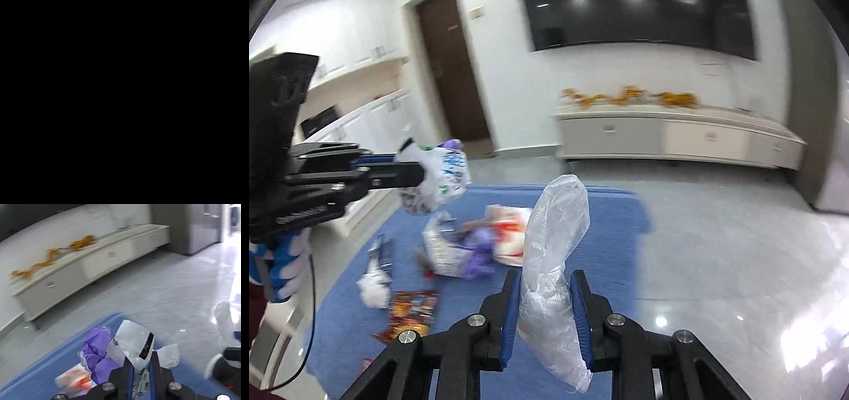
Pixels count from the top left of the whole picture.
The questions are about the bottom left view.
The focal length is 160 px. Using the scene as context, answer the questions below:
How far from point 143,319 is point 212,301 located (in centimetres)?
55.8

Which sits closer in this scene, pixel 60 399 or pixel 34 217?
pixel 60 399

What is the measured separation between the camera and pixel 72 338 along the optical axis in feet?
1.427

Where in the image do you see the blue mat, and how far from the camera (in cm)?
[41, 388], 31.8 cm

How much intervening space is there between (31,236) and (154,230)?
4.185 feet

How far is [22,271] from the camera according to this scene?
1.198 m

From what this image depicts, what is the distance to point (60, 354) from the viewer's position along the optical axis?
396mm

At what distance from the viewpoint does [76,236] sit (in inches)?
55.47

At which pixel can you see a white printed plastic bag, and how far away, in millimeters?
(136,344), 108 millimeters

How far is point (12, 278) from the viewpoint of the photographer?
1068 millimetres

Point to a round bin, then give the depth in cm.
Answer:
(236, 380), 48.4 cm

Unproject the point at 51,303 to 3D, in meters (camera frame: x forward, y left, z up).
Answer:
(1.247, 0.590, -0.005)

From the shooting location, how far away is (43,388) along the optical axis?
31.8 cm

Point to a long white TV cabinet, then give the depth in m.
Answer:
[92, 262], 1.359 m

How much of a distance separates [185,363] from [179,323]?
2.378 ft

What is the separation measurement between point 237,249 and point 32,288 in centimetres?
265.9

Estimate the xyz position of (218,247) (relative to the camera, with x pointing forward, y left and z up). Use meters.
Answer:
(1.933, -1.422, 0.857)

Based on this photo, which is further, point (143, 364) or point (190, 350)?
point (190, 350)

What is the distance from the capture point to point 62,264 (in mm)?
1192

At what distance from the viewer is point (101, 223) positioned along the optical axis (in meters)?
1.514

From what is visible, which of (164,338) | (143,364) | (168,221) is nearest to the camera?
(143,364)
